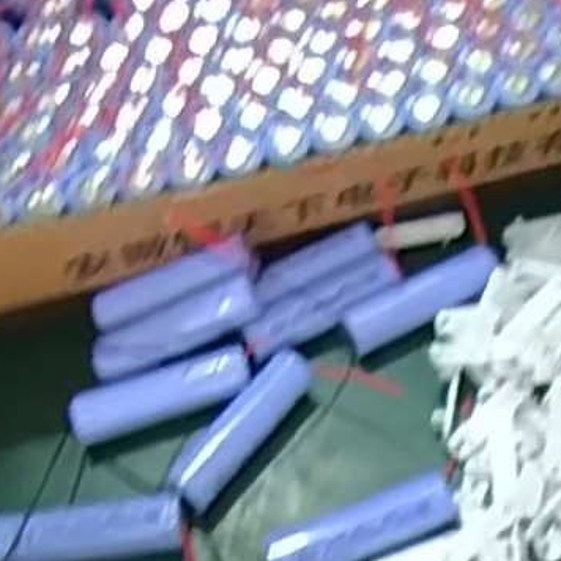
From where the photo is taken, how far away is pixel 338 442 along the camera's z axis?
0.414 meters

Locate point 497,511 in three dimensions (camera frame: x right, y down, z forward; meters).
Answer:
(0.074, 0.080, 0.379)

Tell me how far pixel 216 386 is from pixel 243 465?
0.033 meters

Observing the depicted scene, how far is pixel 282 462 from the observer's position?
0.415m

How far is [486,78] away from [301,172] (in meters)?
0.082

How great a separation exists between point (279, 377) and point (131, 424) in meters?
0.057

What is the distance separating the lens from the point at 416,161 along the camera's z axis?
1.399ft

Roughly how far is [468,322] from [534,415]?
5.2 cm

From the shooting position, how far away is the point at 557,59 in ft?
1.413

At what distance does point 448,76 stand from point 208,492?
181 millimetres

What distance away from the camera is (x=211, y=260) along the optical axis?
1.415ft

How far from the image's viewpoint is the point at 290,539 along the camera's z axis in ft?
1.234

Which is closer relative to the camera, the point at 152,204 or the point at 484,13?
the point at 152,204

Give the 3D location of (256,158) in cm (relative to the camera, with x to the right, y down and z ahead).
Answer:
(-0.9, -4.5, 41.5)

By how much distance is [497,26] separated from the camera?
443mm

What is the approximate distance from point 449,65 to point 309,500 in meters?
0.176

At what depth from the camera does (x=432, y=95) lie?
42.5 cm

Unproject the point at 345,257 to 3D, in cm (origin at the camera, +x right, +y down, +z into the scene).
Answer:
(2.6, -0.9, 44.7)

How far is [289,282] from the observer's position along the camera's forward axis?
44.3 centimetres
